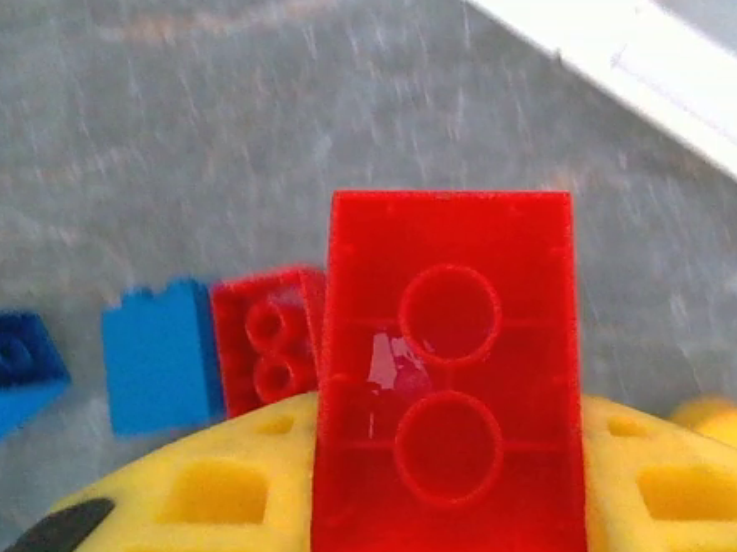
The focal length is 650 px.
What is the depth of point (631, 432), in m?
0.079
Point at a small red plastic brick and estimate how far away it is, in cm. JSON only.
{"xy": [447, 464], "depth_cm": 7.3}
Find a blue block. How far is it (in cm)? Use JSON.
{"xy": [162, 372], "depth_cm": 19.3}
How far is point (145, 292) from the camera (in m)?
0.201
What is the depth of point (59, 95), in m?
0.251
